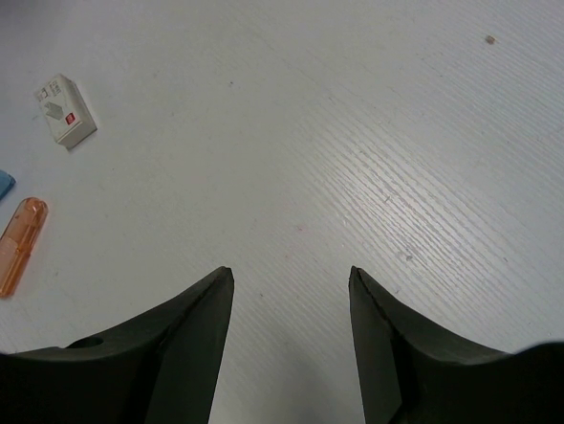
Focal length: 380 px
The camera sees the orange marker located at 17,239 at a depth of 30.3 cm.
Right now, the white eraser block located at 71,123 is 26.2 cm from the gripper tips.
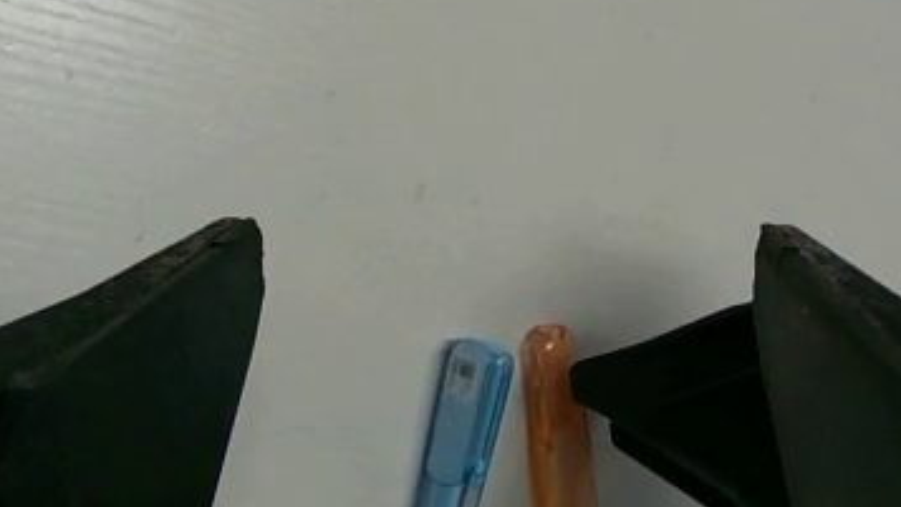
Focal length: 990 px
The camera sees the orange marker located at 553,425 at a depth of 38.1 cm.
